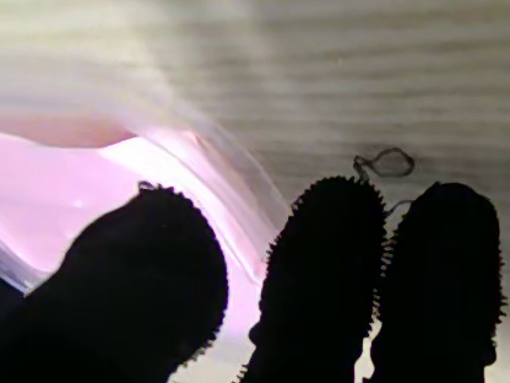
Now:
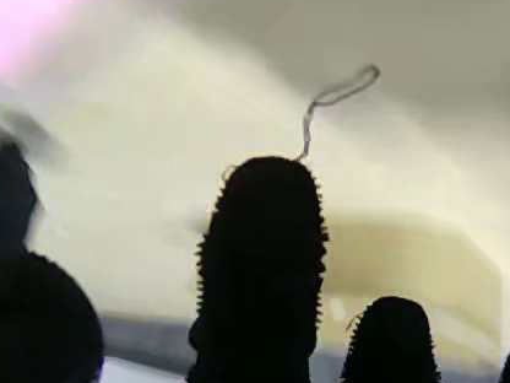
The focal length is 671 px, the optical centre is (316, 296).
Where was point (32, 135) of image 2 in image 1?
hidden
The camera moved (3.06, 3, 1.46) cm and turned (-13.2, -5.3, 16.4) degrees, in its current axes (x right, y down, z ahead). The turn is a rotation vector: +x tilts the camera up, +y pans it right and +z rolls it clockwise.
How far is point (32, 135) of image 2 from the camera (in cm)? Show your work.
In image 1: hidden, so can't triangulate
Depth: about 26.6 cm
